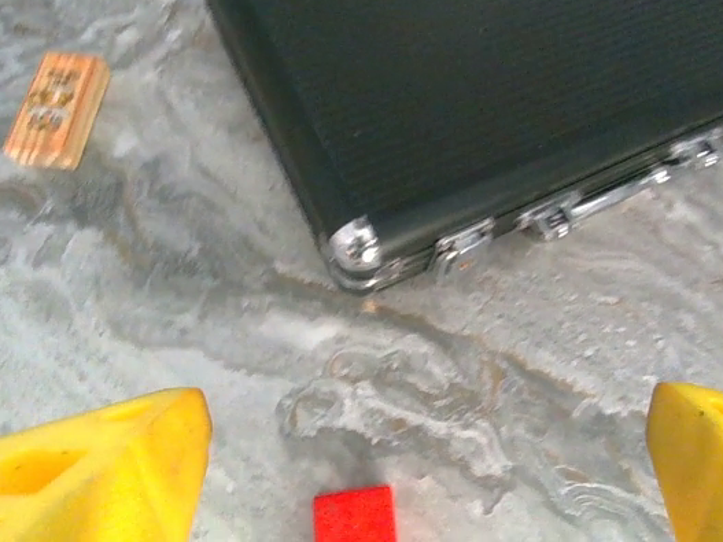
(1) In a list sorted by increasing x-coordinate, would an object exactly at the image centre come after or before the black box at 522,62?
[1] after
[2] before
Solution: [2]
(2) Seen through the front of a slide of this image, which side holds the small wooden tile at 58,110, left or right?
[1] right
[2] left
Solution: [2]
